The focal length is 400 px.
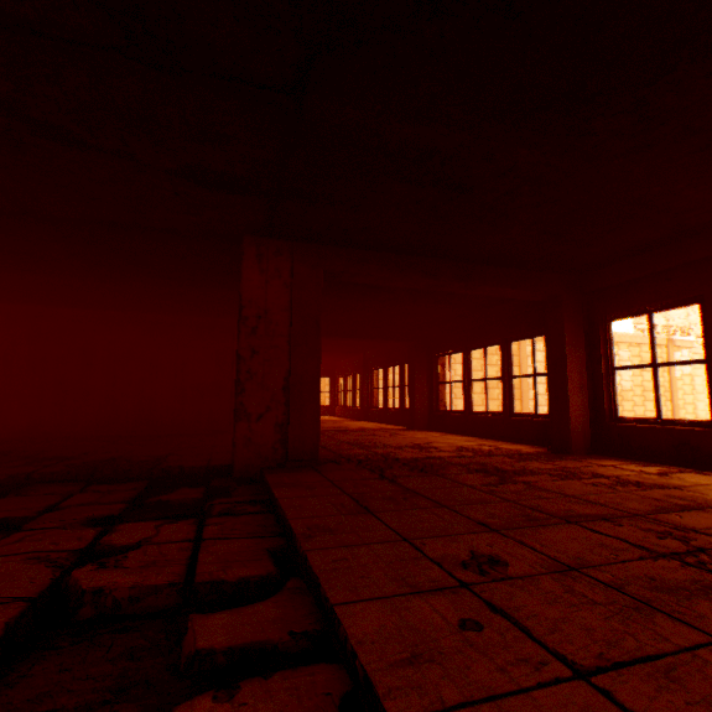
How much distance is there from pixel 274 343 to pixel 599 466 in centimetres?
404

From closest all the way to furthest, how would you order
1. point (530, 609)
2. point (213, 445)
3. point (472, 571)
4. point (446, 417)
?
point (530, 609) < point (472, 571) < point (213, 445) < point (446, 417)

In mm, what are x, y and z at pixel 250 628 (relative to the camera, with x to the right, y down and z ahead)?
(-385, 991, 1447)

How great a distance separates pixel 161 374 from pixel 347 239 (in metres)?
6.07

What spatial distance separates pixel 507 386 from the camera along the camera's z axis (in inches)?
308

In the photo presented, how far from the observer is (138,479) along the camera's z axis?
420 cm

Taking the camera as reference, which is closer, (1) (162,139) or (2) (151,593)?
(2) (151,593)

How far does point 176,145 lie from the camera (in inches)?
116

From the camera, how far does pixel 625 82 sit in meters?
2.39

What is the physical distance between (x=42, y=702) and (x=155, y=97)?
9.91 feet

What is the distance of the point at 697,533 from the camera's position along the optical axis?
2.27 metres

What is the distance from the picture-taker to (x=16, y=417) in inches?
309

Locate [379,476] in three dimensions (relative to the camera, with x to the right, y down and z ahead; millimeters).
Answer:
(228, 1181, 3917)

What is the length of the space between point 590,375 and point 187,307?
7505 mm

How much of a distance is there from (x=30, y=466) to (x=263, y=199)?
3.85 m

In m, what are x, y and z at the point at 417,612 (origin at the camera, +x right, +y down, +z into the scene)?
(0.21, 0.89, 1.39)

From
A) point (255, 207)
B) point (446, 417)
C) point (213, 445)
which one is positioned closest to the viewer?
point (255, 207)

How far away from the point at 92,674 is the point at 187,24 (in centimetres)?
283

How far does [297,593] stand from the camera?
1714 mm

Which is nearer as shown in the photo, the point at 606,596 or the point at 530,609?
the point at 530,609

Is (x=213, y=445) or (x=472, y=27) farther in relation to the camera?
(x=213, y=445)

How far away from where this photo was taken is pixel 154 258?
5.36m

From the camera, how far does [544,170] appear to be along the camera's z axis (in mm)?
3302
